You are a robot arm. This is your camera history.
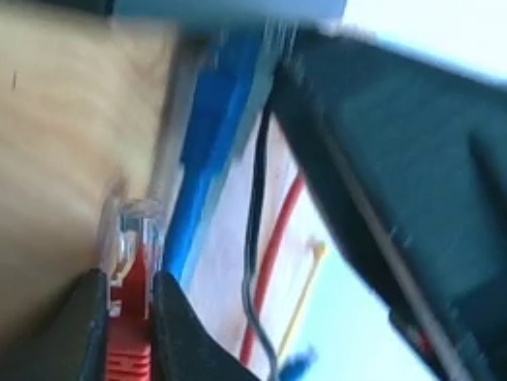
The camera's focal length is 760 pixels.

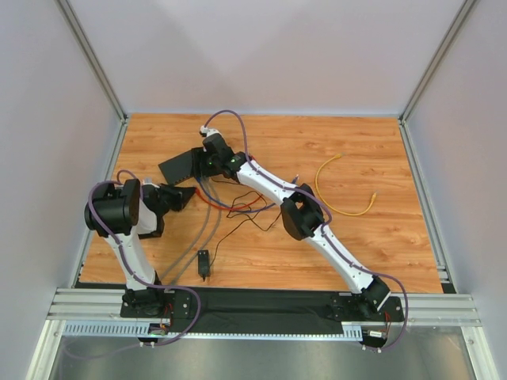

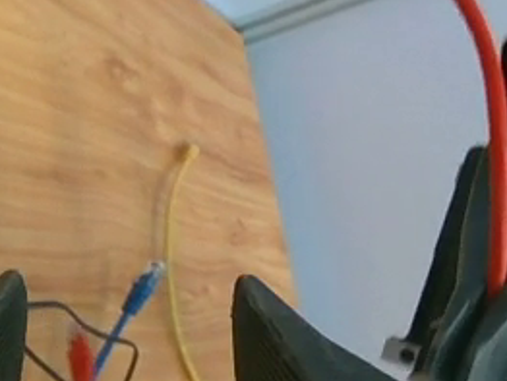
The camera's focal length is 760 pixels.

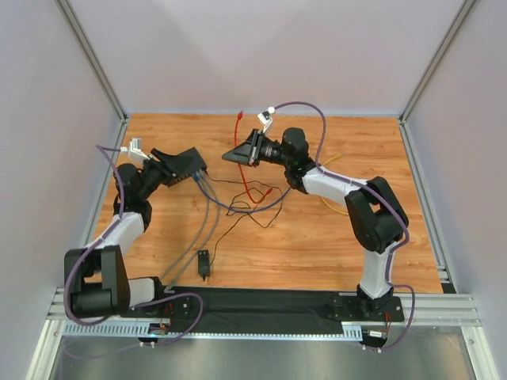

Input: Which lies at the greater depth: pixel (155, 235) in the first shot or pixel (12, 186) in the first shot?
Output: Pixel (155, 235) in the first shot, by depth.
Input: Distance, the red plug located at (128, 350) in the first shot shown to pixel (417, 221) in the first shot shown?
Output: Looks like 0.061 meters.
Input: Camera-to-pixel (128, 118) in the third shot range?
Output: Approximately 0.617 meters.
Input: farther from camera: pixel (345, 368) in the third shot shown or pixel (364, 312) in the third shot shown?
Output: Pixel (364, 312) in the third shot shown is the farther one.
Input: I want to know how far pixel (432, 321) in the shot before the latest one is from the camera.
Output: 0.294 meters or so.
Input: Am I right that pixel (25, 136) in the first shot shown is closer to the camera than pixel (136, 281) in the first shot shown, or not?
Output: yes
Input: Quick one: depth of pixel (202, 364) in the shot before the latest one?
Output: 0.626 meters.
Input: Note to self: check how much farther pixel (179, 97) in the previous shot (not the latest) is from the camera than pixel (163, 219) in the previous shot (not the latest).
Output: It's 0.099 meters farther away.
